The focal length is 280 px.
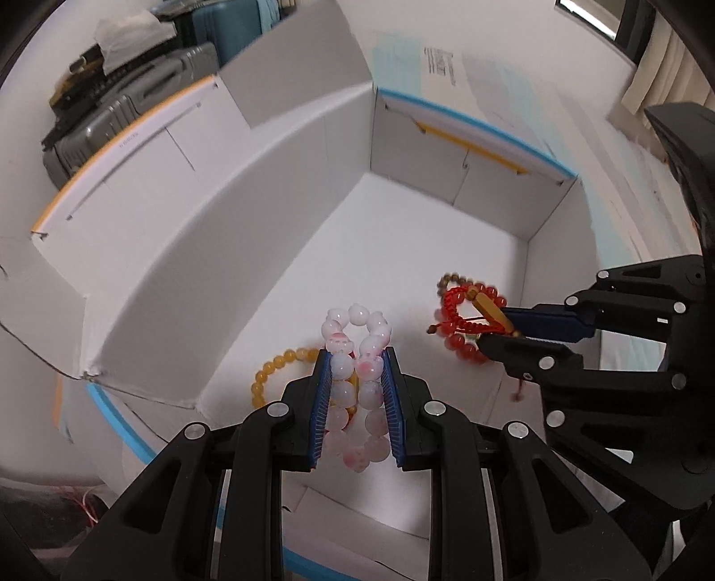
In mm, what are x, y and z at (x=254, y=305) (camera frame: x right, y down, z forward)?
(-86, 11, 227)

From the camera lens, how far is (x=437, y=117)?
0.730ft

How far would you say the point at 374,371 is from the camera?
115mm

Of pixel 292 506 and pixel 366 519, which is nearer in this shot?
pixel 292 506

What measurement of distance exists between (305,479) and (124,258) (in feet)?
0.99

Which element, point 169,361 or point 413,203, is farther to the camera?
point 413,203

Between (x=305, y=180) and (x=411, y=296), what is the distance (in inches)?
5.40

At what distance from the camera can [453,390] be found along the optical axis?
0.21 meters

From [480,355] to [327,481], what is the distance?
6.33 inches

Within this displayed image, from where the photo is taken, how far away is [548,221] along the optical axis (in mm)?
242

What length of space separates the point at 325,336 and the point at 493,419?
0.17m

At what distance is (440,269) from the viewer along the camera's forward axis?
0.855 ft

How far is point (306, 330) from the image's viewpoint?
225mm

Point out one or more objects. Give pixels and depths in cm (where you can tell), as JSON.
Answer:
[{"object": "red cord", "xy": [452, 303]}, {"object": "pink-and-white bead bracelet", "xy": [358, 331]}, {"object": "open white cardboard box", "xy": [224, 250], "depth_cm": 16.2}]

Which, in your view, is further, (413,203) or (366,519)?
(413,203)

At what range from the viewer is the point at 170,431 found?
0.11 metres

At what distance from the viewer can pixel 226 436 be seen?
0.07 meters

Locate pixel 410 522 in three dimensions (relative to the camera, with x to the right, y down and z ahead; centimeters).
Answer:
(4.3, 17.9, 15.6)
